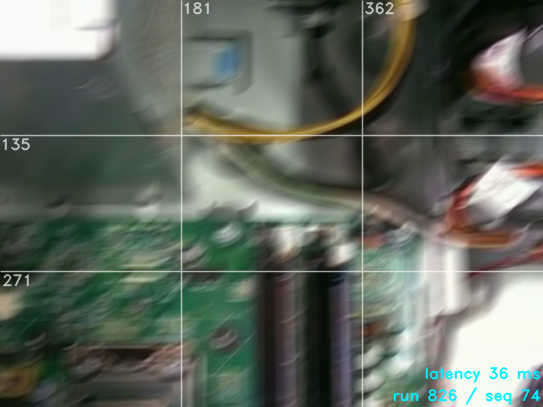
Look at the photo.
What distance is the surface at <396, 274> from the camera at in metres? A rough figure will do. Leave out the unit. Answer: 0.22
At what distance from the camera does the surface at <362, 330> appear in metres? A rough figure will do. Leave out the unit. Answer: 0.21
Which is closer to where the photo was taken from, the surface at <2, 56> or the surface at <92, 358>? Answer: surface at <2, 56>
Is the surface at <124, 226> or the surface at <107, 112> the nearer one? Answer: surface at <107, 112>
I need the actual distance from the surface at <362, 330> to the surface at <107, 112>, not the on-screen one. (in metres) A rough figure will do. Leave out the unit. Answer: 0.14
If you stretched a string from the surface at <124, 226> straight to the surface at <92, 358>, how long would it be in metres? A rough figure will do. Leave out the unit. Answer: 0.05
